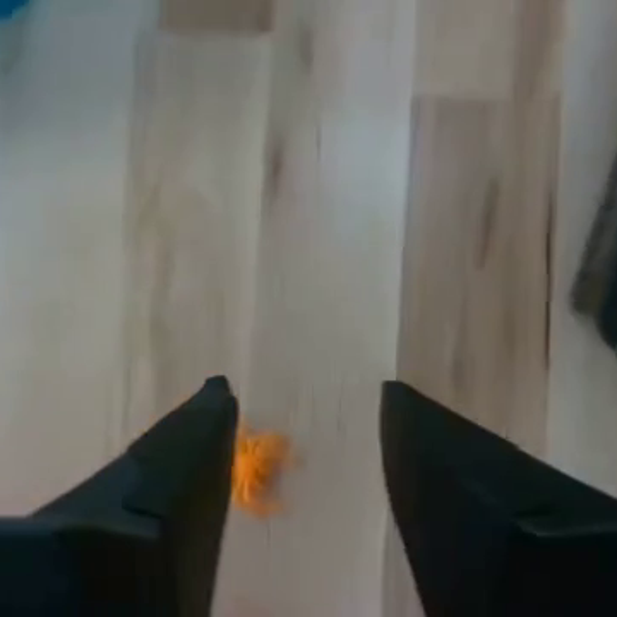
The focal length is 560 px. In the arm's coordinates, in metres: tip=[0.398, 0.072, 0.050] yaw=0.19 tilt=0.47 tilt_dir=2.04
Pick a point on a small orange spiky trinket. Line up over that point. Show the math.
Small orange spiky trinket: pixel (261, 446)
Spot straight below the gripper: (323, 395)
Offset right in the image ≈ -0.018 m
Offset up in the image ≈ -0.015 m
Image right, in the arm's axes = (cos(yaw), sin(yaw)) = (cos(0.19), sin(0.19)) = (0.982, 0.189)
Image up, in the arm's axes = (-sin(yaw), cos(yaw)) = (-0.189, 0.982)
Move = offset right · image right + offset up · image up = -0.018 · (0.982, 0.189) + (-0.015) · (-0.189, 0.982) = (-0.015, -0.018) m
Goal = tip + move = (0.398, 0.072) + (-0.015, -0.018) = (0.383, 0.054) m
Length of the move = √((-0.015)² + (-0.018)²) = 0.023 m
Lined up before the move (within 0.02 m)? 0.023 ≥ 0.02, so no
